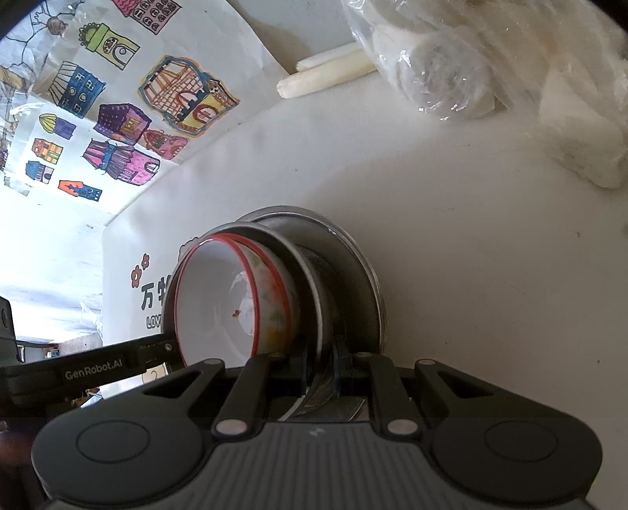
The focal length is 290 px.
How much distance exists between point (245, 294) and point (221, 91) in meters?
0.21

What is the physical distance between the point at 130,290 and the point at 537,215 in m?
0.45

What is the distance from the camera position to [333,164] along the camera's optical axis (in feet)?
0.70

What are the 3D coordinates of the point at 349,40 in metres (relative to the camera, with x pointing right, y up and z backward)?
(0.028, 0.208, -0.198)

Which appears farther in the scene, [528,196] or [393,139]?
[393,139]

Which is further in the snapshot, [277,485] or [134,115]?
[134,115]

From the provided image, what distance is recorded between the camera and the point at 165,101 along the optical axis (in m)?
0.23

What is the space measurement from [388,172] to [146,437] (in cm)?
19.7

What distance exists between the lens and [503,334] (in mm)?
140

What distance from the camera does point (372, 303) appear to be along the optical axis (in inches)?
5.54

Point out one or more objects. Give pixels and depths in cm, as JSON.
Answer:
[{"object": "steel bowl", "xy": [310, 283], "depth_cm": 12.8}, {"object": "wide steel plate", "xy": [353, 271], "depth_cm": 14.8}]

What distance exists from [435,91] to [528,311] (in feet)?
0.47

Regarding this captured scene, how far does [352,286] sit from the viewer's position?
0.15 metres

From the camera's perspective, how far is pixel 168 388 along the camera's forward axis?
71mm

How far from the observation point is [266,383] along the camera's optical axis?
0.08 meters

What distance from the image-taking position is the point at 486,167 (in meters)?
0.16

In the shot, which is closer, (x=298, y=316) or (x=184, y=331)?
(x=298, y=316)

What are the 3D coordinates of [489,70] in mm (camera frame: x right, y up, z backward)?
(101, 120, -118)
